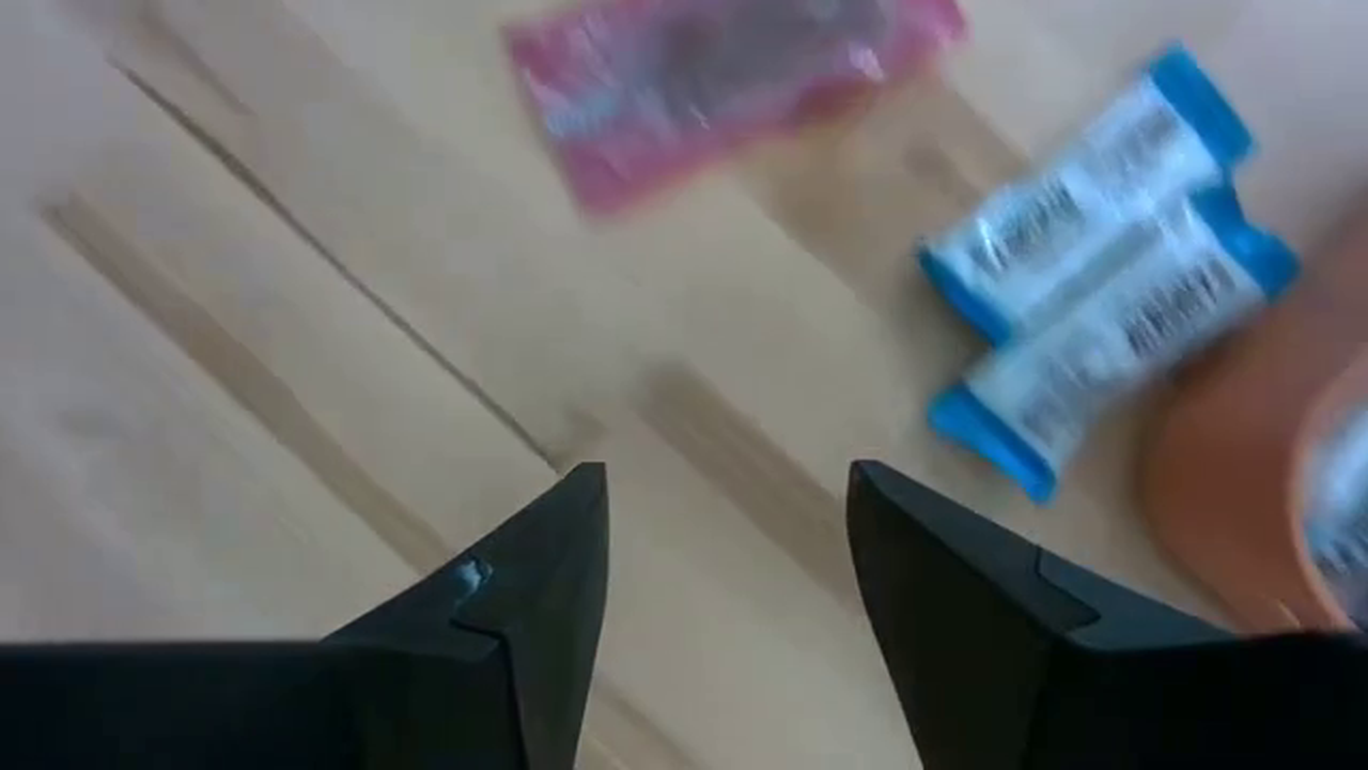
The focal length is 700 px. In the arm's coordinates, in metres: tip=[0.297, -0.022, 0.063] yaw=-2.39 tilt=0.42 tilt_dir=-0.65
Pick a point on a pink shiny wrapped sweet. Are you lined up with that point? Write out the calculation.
Pink shiny wrapped sweet: at (725, 80)
Spot straight below the gripper: (743, 466)
Offset right in the image ≈ -0.004 m
Offset up in the image ≈ 0.104 m
Image right, in the arm's axes = (cos(yaw), sin(yaw)) = (cos(-2.39), sin(-2.39)) = (-0.731, -0.683)
Image up, in the arm's axes = (-sin(yaw), cos(yaw)) = (0.683, -0.731)
Move = offset right × image right + offset up × image up = -0.004 × (-0.731, -0.683) + 0.104 × (0.683, -0.731) = (0.074, -0.073) m
New position = tip + move = (0.297, -0.022) + (0.074, -0.073) = (0.371, -0.095) m
Distance to move = √(0.074² + (-0.073)²) = 0.104 m
Lined up (within 0.02 m)? 0.104 ≥ 0.02, so no
